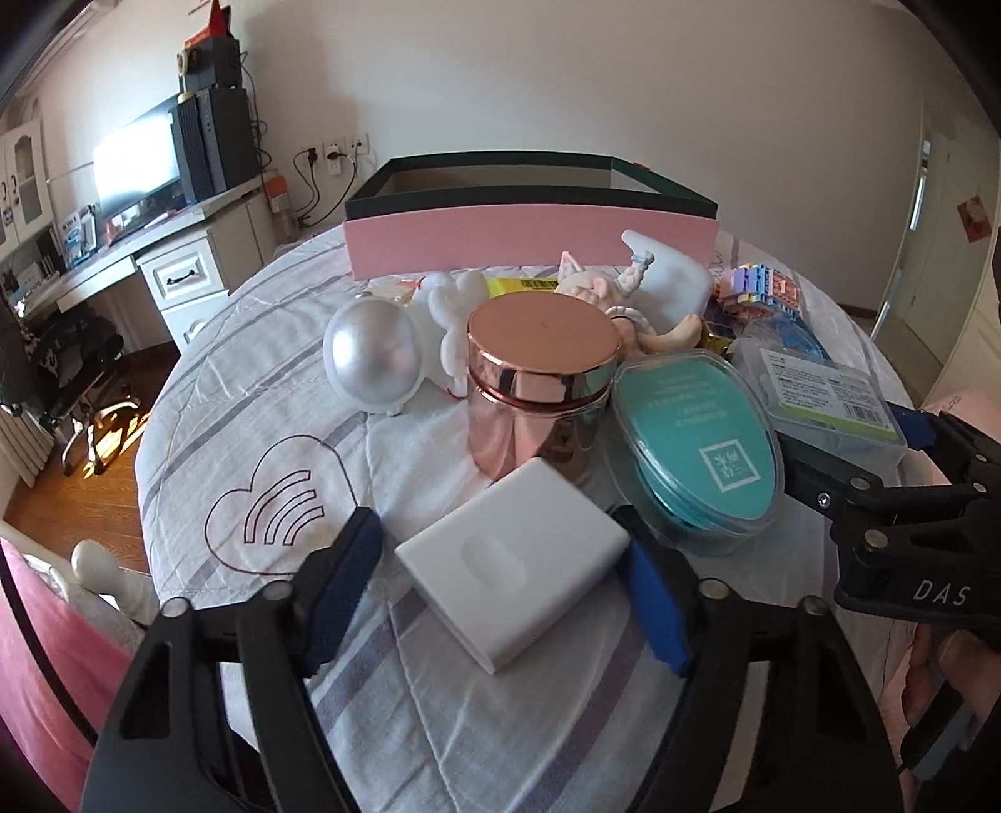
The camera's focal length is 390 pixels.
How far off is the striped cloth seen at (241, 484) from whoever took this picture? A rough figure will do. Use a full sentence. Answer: In this image, the depth of the striped cloth seen at (241, 484) is roughly 13 centimeters.
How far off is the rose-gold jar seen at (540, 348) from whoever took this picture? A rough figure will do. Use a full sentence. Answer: In this image, the depth of the rose-gold jar seen at (540, 348) is roughly 10 centimeters.
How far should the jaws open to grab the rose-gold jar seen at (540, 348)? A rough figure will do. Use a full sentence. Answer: The width of the rose-gold jar seen at (540, 348) is 4 centimeters.
